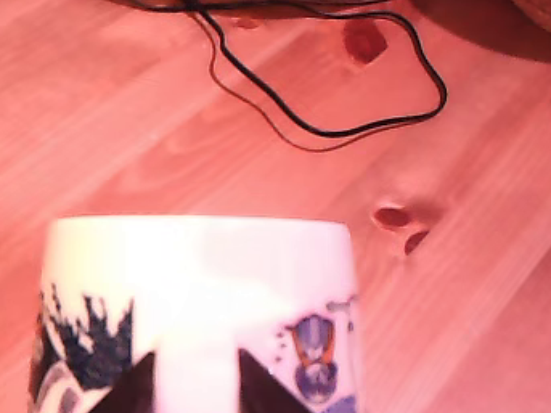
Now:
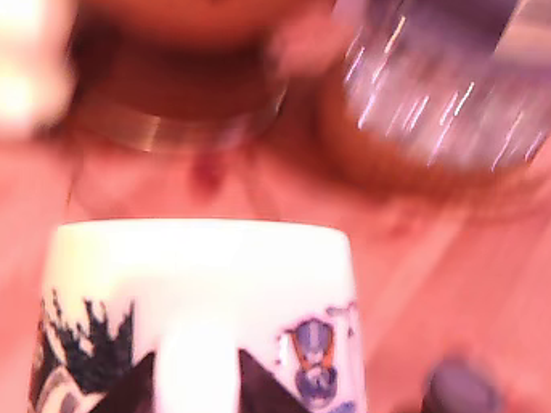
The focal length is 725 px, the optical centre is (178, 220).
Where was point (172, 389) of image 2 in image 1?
moved
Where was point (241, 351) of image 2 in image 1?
moved
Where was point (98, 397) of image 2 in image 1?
moved
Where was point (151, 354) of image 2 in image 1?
moved
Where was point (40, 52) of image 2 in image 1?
out of view
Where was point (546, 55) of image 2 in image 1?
out of view
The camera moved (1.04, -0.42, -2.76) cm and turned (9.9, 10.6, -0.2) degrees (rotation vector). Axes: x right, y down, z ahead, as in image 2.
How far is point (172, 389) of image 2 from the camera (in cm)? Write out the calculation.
Same point in image 1: it moved, so can't triangulate
Depth ≈ 11.4 cm
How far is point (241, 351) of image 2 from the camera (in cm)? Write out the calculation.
Same point in image 1: it moved, so can't triangulate
Depth ≈ 12.9 cm
